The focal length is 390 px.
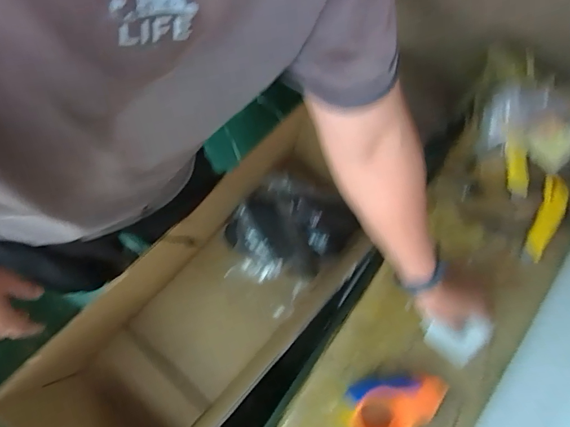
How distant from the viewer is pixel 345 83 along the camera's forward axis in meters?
0.317

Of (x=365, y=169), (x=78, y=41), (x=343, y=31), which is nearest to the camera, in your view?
(x=78, y=41)

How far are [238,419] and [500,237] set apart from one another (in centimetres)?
76.6

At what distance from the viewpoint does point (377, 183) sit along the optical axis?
0.422 meters

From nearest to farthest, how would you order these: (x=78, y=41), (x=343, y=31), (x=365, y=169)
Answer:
(x=78, y=41) < (x=343, y=31) < (x=365, y=169)

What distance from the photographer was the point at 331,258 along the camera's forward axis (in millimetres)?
1056

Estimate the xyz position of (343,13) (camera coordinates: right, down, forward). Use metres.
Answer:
(0.041, -0.141, 0.274)

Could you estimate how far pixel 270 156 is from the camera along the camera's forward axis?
3.142ft

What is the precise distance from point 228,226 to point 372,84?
692 mm

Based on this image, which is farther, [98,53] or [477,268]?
[477,268]

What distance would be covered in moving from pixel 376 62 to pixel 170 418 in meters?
0.915

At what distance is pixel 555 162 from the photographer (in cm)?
68.2

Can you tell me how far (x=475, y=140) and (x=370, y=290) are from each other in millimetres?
319

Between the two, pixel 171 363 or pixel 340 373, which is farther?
pixel 171 363

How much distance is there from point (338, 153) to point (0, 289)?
42.9 cm

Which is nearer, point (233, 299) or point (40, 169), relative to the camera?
point (40, 169)

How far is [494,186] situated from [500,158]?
4.9 cm

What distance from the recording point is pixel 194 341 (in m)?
0.940

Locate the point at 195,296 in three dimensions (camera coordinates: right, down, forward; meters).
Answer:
(-0.223, 0.206, 0.960)

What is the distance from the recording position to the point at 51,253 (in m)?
0.601

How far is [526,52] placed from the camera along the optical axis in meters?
0.710

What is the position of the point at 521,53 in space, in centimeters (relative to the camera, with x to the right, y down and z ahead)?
(42.8, -28.9, 71.0)

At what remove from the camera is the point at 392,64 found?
320 mm
